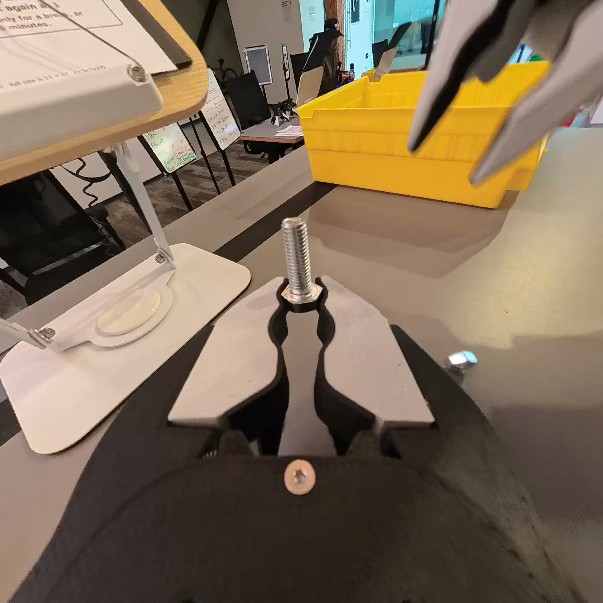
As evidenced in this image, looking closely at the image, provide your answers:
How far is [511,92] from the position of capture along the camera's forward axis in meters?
0.36

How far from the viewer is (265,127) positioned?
93.36 inches

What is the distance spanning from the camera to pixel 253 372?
0.246 ft

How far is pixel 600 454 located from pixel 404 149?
319mm

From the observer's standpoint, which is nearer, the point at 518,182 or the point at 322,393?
the point at 322,393

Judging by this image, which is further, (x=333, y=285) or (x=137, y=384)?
(x=137, y=384)

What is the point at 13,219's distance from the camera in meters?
1.34

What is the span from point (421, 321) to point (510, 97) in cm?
39.2

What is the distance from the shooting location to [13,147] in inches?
5.32

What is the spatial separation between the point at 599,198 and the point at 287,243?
0.40 metres

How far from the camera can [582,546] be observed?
11.8cm

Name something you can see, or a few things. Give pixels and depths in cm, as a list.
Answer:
- yellow bin (391, 147): 31.3 cm
- white stand (98, 359): 23.4 cm

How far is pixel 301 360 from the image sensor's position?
20.6cm

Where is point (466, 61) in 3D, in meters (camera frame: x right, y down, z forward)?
(0.071, -0.104, 0.109)

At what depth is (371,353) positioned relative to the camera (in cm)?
8.1

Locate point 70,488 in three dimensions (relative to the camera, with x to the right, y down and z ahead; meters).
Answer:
(-0.152, 0.123, 0.167)

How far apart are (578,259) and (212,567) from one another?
0.34 meters

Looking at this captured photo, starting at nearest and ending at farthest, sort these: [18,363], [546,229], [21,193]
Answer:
[18,363] < [546,229] < [21,193]
